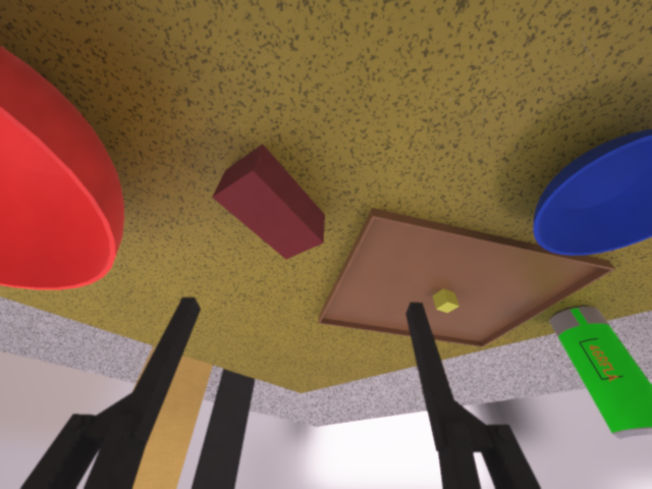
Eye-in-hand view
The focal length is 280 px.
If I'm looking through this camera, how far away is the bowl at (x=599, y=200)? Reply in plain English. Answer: The bowl at (x=599, y=200) has a depth from the camera of 22.3 centimetres.
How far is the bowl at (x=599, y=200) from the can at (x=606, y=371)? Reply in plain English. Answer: distance from the bowl at (x=599, y=200) to the can at (x=606, y=371) is roughly 20.3 centimetres
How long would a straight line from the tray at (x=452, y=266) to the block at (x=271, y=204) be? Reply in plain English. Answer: distance from the tray at (x=452, y=266) to the block at (x=271, y=204) is roughly 20.3 centimetres
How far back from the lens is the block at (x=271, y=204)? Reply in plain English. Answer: Along the camera's viewing axis, the block at (x=271, y=204) is 19.6 centimetres out.
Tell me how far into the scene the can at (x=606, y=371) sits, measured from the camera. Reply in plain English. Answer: The distance between the lens and the can at (x=606, y=371) is 29.6 centimetres.
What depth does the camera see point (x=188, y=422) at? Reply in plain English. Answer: In camera coordinates, point (x=188, y=422) has a depth of 126.9 centimetres.
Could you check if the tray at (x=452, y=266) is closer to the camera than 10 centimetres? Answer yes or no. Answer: No.
